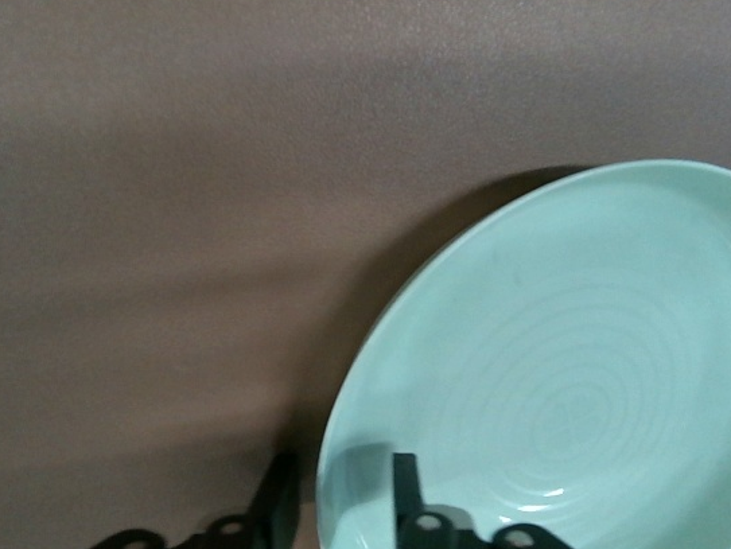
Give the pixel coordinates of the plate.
(x=575, y=377)

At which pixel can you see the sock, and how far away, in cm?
I can't see the sock here.

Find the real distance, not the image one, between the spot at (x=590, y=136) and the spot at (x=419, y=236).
I'd say 5.7 cm.

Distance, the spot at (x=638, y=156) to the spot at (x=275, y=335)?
Approximately 11.9 cm.

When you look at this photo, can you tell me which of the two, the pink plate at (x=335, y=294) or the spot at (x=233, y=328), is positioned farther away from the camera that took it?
I don't see a pink plate.

